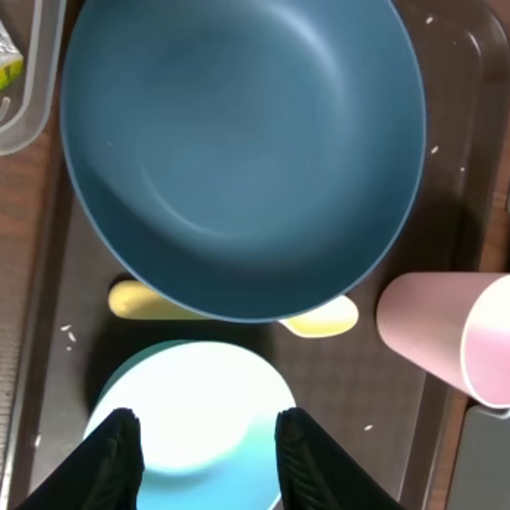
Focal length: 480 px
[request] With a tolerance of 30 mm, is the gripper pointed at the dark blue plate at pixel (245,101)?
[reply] no
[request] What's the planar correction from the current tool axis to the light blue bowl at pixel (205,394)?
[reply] 0.1 cm to the right, 12.4 cm down
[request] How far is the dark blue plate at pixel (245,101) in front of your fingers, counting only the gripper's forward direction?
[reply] 22.6 cm
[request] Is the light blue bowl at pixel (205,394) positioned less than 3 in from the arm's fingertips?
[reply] no
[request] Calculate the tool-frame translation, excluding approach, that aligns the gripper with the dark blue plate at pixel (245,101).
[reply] 2.5 cm to the right, 3.4 cm up
